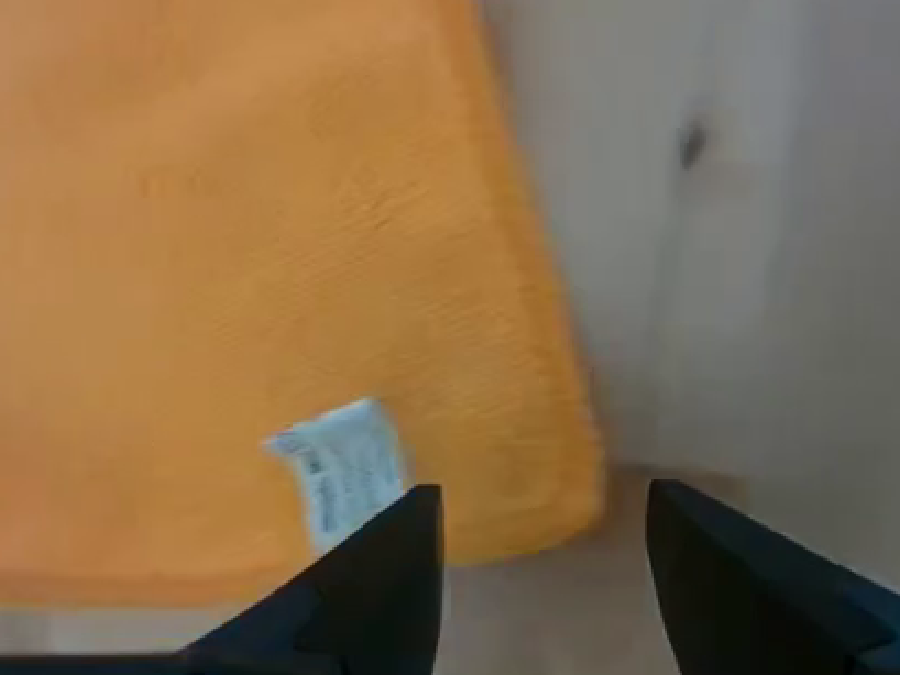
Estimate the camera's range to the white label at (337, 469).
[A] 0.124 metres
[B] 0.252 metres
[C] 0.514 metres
[A]

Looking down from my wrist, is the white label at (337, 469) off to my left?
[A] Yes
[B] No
[A]

